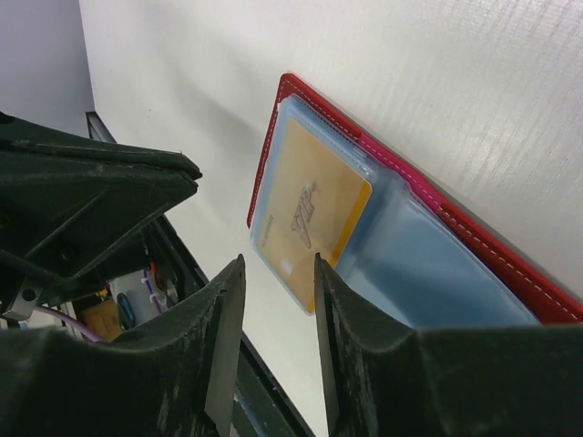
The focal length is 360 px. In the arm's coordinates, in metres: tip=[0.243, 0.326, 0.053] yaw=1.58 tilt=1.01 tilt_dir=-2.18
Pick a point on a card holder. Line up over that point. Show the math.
Card holder: at (417, 259)
Spot straight below the gripper: (323, 251)
Offset right in the image ≈ 0.044 m
Offset up in the image ≈ 0.012 m, after correcting for the viewing angle (in raw pixels, the point is below the landing spot)
Image right, in the arm's axes = (cos(yaw), sin(yaw)) = (cos(1.58), sin(1.58)) = (-0.009, 1.000)
Image up, in the arm's axes = (-sin(yaw), cos(yaw)) = (-1.000, -0.009)
Move = offset right · image right + offset up · image up = 0.044 · (-0.009, 1.000) + 0.012 · (-1.000, -0.009) = (-0.012, 0.044) m
New position = tip + move = (0.243, 0.326) + (-0.012, 0.044) = (0.231, 0.370) m
Length of the move = √((-0.012)² + 0.044²) = 0.046 m
Lined up before moving (within 0.02 m)? 0.046 ≥ 0.02, so no
